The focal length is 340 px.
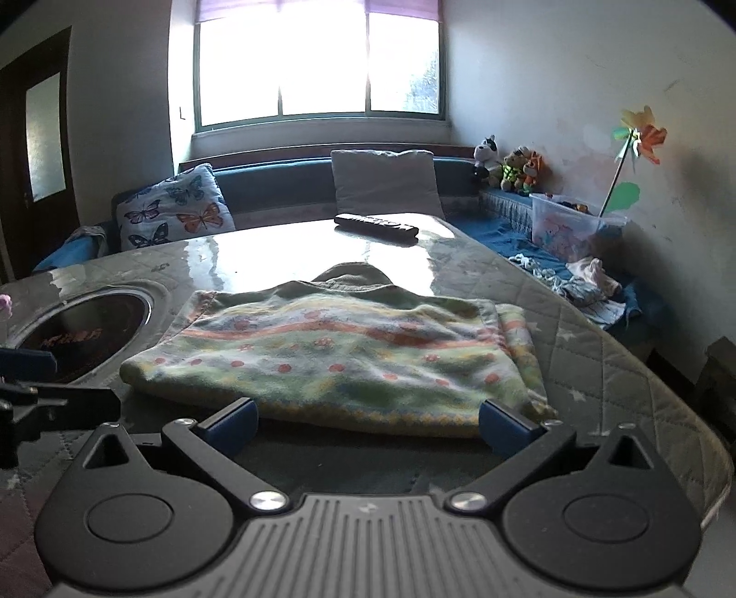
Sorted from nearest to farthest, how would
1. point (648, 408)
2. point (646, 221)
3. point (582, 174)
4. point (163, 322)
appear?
point (648, 408)
point (163, 322)
point (646, 221)
point (582, 174)

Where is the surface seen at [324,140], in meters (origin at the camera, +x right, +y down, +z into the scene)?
(-0.337, -1.392, 2.397)

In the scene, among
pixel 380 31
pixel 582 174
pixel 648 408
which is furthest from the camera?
pixel 380 31

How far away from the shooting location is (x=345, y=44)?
7.060 ft

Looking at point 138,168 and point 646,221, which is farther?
point 138,168

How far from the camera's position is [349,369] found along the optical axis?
225mm

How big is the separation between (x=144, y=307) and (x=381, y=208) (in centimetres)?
163.7

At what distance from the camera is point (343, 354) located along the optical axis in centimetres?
23.7

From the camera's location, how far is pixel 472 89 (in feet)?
6.906

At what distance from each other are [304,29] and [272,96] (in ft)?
2.203

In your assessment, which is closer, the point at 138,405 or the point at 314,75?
the point at 138,405

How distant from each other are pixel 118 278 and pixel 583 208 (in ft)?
5.605

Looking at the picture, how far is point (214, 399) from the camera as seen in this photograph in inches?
8.24

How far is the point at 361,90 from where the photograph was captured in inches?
93.86

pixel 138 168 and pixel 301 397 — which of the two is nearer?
pixel 301 397

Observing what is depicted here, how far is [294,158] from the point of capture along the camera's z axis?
6.898ft

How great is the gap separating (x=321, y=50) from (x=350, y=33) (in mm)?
300

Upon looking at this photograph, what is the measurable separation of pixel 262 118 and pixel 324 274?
2613mm

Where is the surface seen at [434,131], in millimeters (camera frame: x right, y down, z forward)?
(566, -1591, 2559)

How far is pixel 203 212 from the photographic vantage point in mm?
1563

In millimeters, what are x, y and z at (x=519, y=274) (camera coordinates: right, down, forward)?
(205, -59, 429)

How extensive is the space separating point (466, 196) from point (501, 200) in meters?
0.284

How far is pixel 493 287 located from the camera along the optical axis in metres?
0.394
